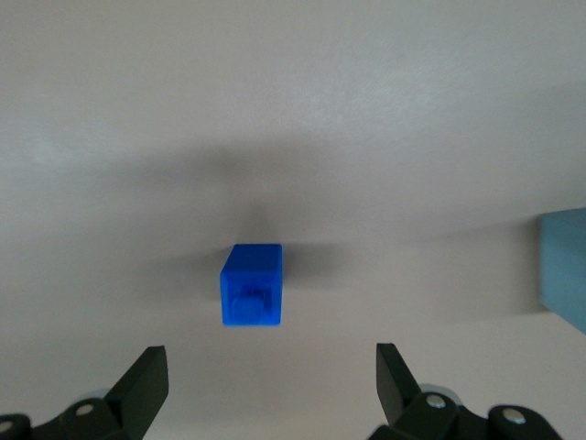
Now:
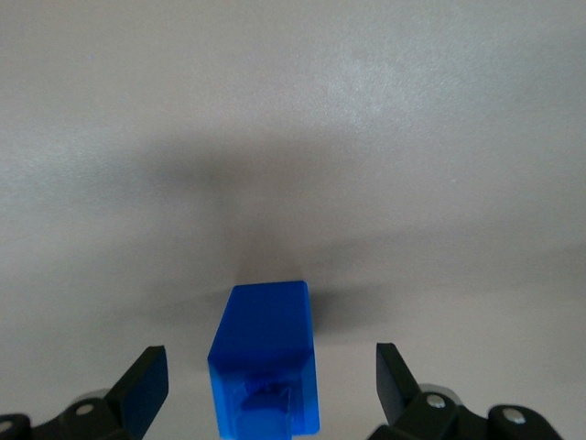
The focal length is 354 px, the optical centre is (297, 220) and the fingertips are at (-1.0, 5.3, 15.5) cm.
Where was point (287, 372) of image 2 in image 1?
[264, 284]
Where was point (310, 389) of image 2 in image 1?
[276, 296]
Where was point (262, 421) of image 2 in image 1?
[247, 308]
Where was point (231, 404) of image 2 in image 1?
[231, 296]
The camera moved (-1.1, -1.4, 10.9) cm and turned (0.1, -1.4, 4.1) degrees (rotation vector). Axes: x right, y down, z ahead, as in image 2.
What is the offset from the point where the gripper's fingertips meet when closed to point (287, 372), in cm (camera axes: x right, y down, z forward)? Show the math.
Same point in image 1: (264, 284)
Lens distortion: small
Without the rotation = (264, 284) rotated by (-0.1, 1.4, -4.1) degrees = (277, 286)
Shift in y = 286 - 372 = -86 px
Pixels from centre = 286 - 220 = 66 px
Depth = (focal length × move down - pixels from centre × move ahead) / shift = (354 × (-1.4) - 66 × 10.9) / (-86) = (-495.6 - 719.4) / (-86) = -1215 / (-86) = 14.1 cm
Right of the camera = (x - centre x) × depth / focal length = (287 - 297) × 14.1 / 354 = -0.4 cm
Down from the camera = (y - centre y) × depth / focal length = (372 - 220) × 14.1 / 354 = 6.1 cm
From the fingertips = (right, down, depth) - fingertips = (-0.4, 6.1, 14.1) - (-1.0, 5.3, 15.5) = (0.6, 0.8, -1.4) cm
Between the fingers? yes
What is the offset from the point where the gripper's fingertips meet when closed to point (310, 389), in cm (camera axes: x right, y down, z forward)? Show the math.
Same point in image 1: (276, 296)
Lens distortion: small
Without the rotation = (276, 296) rotated by (-0.1, 1.4, -4.1) degrees = (290, 298)
Shift in y = 298 - 389 = -91 px
Pixels from centre = 298 - 220 = 78 px
Depth = (focal length × move down - pixels from centre × move ahead) / shift = (354 × (-1.4) - 78 × 10.9) / (-91) = (-495.6 - 850.2) / (-91) = -1345.8 / (-91) = 14.8 cm
Right of the camera = (x - centre x) × depth / focal length = (310 - 297) × 14.8 / 354 = 0.5 cm
Down from the camera = (y - centre y) × depth / focal length = (389 - 220) × 14.8 / 354 = 7.1 cm
From the fingertips = (right, down, depth) - fingertips = (0.5, 7.1, 14.8) - (-1.0, 5.3, 15.5) = (1.5, 1.8, -0.7) cm
Between the fingers? maybe
